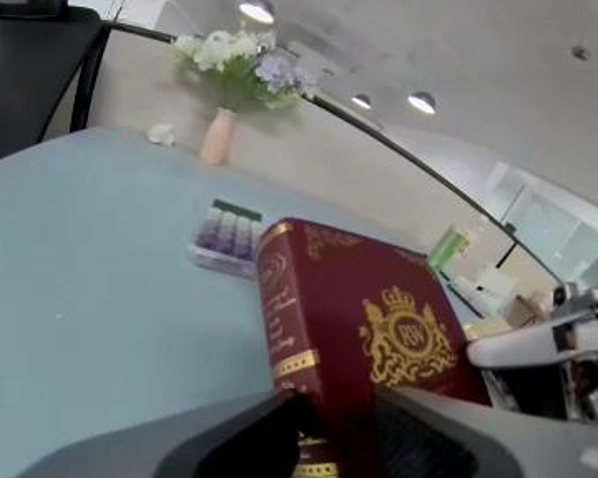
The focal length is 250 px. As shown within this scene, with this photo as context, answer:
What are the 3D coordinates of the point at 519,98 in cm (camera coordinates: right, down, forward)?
(330.9, -230.3, 278.5)

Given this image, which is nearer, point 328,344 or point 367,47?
point 328,344

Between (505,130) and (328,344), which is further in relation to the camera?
(505,130)

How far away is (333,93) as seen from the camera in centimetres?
582.2

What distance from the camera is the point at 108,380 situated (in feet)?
0.41

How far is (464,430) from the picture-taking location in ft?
0.17

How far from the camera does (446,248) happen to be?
0.65 m

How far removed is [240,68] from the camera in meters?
0.47

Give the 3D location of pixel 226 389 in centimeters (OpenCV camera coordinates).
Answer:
(-5.4, 10.6, 15.7)

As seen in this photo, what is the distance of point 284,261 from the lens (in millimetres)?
141

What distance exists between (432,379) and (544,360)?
0.09 meters

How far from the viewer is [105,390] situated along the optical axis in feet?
0.39

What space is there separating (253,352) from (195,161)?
1.654 feet

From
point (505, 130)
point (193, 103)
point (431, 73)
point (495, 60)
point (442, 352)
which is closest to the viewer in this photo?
point (442, 352)

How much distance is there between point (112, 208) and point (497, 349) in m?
0.42

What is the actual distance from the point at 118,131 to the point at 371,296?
27.36 inches

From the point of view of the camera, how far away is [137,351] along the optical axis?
0.497ft

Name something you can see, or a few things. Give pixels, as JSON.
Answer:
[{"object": "black high-backed office chair", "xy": [17, 55]}]
